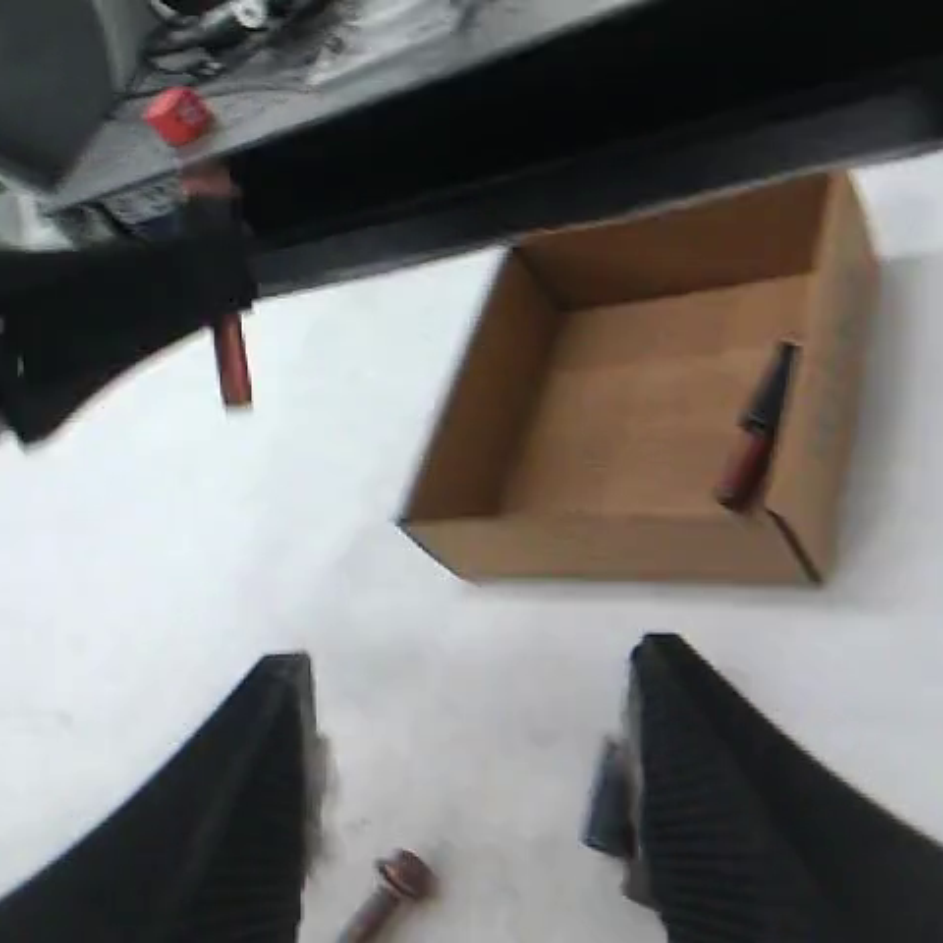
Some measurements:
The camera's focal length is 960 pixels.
With the camera unmoved, the horizontal direction the cardboard box at (621, 344) must move in to be centred is left.
Horizontally in the image, the cardboard box at (621, 344) is, relative to the copper bolt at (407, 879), to the right.
Considering only the image's vertical axis, the way the copper bolt lies from the cardboard box at (621, 344) is down.
